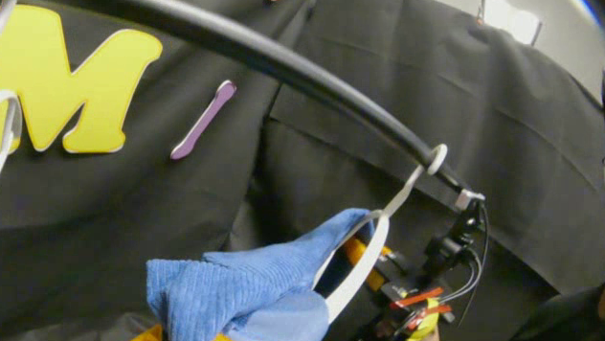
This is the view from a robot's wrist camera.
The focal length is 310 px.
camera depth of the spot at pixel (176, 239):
0.892 meters.
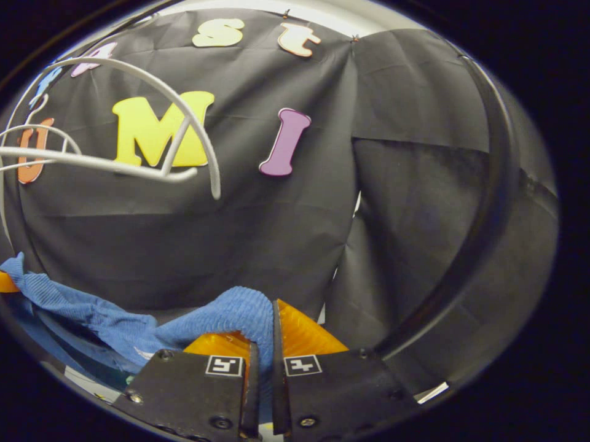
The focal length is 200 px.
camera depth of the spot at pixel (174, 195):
0.584 meters.
